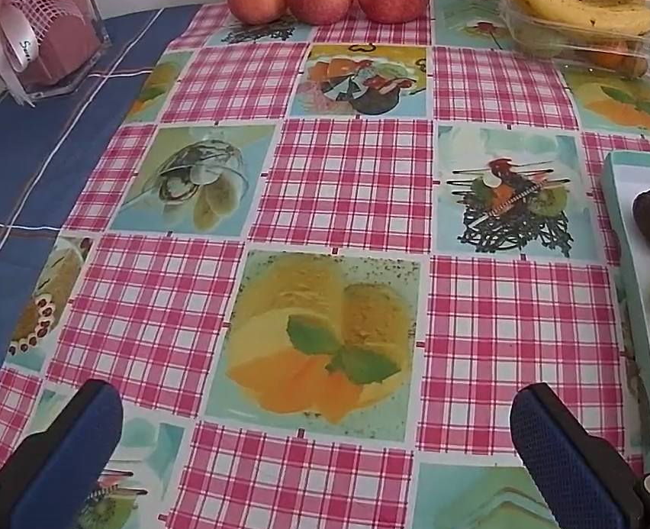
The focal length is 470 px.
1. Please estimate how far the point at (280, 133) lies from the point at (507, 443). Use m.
Roughly 0.278 m
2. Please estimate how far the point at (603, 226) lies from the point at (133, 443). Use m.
Roughly 0.331 m
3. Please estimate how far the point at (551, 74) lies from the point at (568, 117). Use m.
Roughly 0.071 m
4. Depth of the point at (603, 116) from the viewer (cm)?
Roughly 32.7 cm
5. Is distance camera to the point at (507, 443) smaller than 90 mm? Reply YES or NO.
NO
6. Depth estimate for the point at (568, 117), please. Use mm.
Roughly 329 mm
